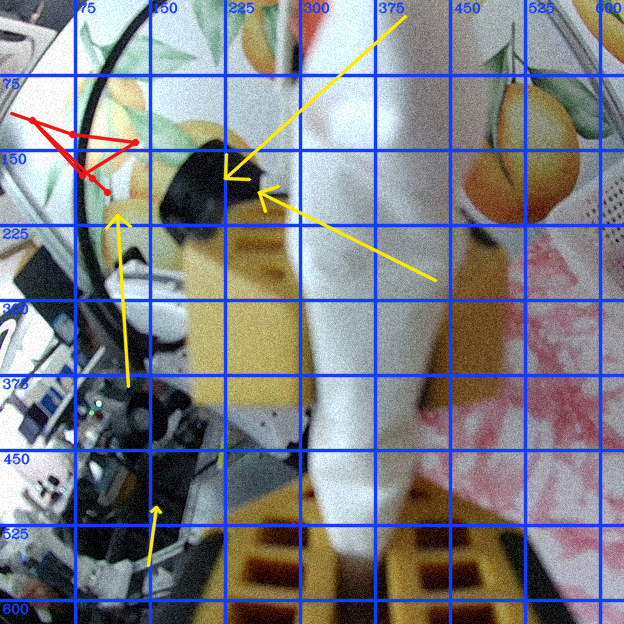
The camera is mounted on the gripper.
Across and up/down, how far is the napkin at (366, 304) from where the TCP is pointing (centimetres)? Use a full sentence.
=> Aiming the tool tip at the napkin at (366, 304) without moving forward requires 0.2cm left and 6.0cm up.
